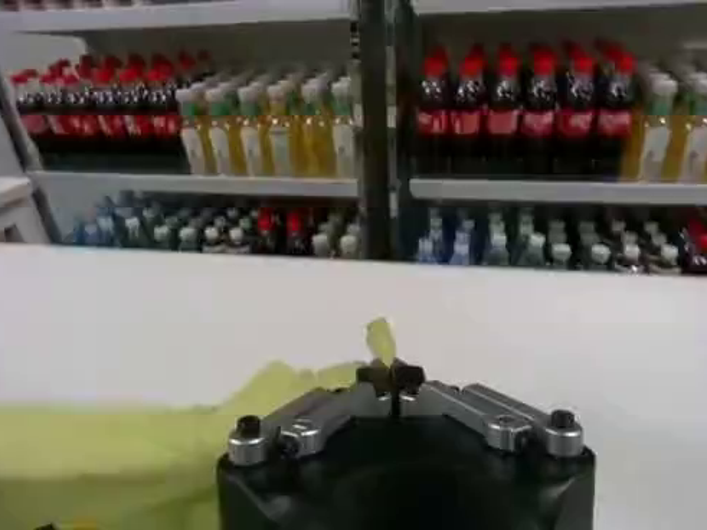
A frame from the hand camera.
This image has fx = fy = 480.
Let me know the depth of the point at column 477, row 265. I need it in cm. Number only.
106.6

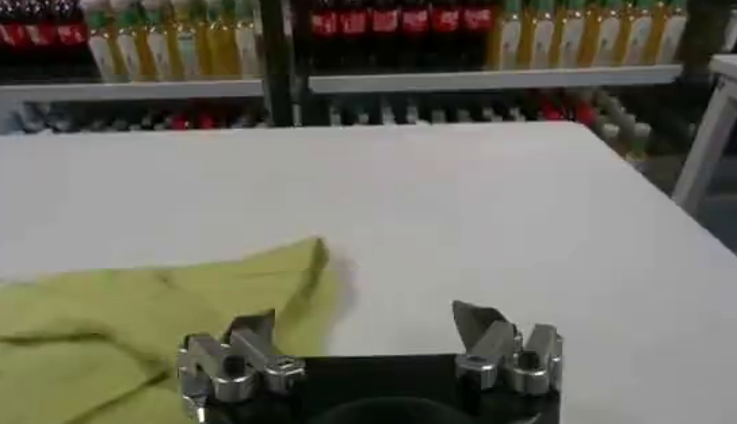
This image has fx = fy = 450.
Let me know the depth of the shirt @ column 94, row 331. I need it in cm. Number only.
31.2

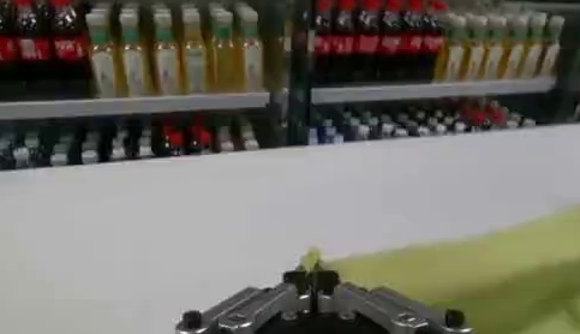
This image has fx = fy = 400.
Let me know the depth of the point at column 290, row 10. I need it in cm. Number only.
90.5

